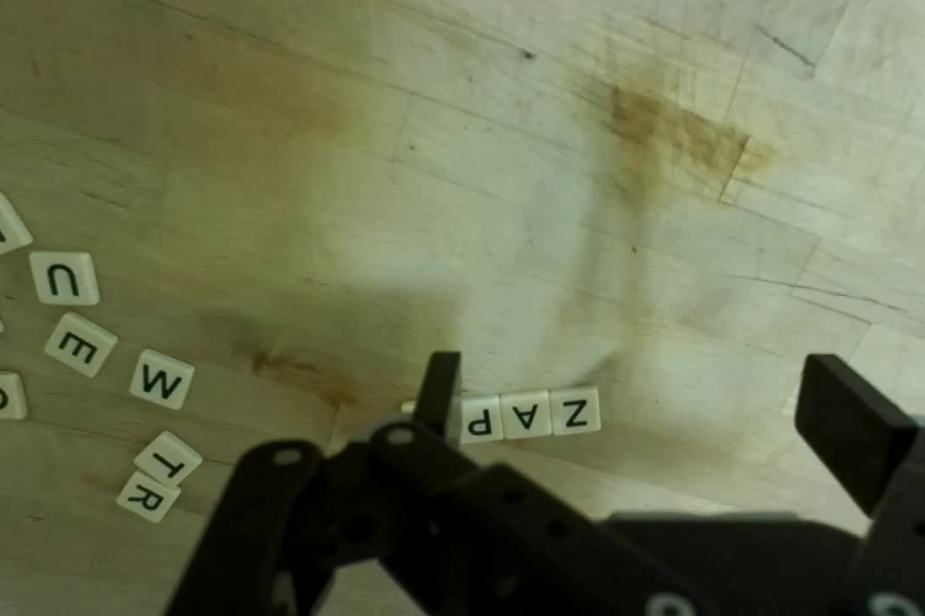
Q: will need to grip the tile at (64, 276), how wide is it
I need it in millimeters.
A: About 20 mm.
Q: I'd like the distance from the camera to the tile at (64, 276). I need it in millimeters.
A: About 216 mm.
